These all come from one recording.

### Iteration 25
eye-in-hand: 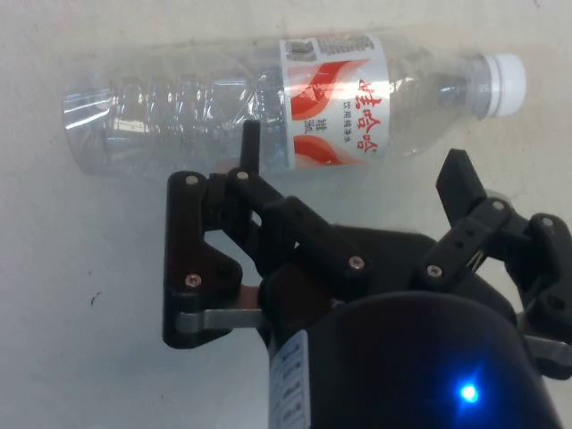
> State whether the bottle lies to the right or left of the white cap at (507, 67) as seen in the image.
left
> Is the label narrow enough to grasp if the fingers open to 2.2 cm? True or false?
false
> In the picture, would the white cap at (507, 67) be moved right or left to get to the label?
left
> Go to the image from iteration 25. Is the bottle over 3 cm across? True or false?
true

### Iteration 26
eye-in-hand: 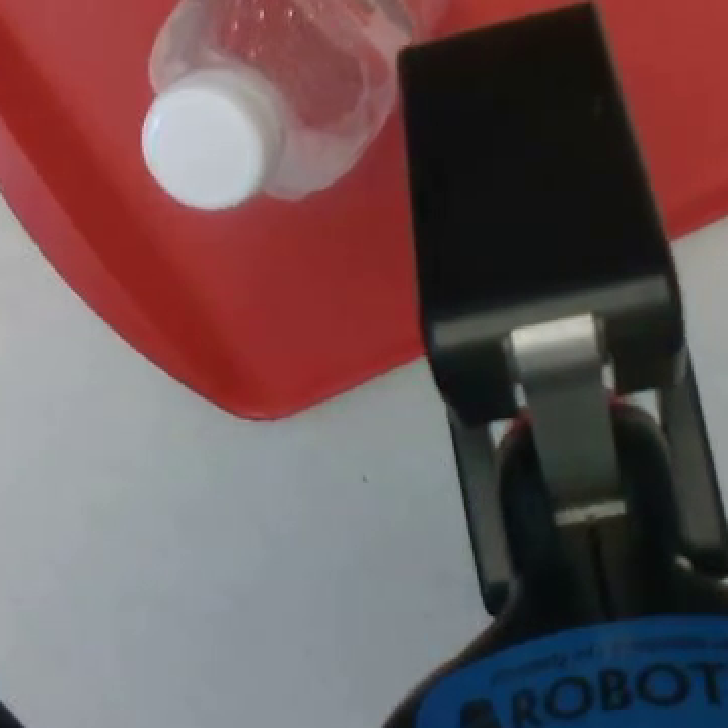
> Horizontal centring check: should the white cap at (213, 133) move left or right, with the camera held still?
right
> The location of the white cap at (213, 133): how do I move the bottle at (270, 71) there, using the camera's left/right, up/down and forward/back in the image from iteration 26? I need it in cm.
left 1.1, down 2.4, back 3.1
